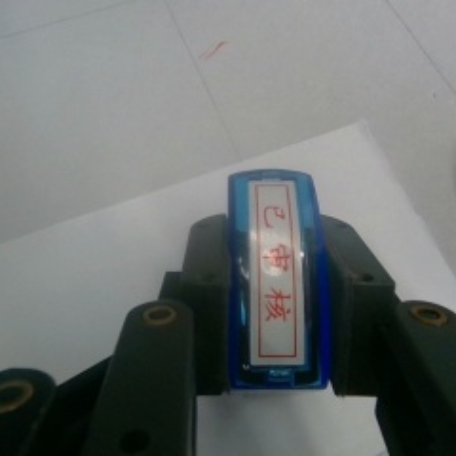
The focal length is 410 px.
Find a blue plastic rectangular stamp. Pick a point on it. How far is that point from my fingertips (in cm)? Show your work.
Where the fingertips would meet: at (263, 251), depth ≈ 11.2 cm
Blue plastic rectangular stamp: at (278, 295), depth ≈ 8.4 cm
Ahead = object depth − fingertip depth = 8.4 − 11.2 = -2.8 cm
Right of the fingertips ≈ 0.1 cm
Down from the fingertips ≈ 0.7 cm
Straight-line distance = √(ahead² + right² + down²) = √((-2.8)² + 0.1² + 0.7²) = 2.9 cm
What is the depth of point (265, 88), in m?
0.166
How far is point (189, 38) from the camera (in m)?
0.175
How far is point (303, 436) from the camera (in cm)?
11.9
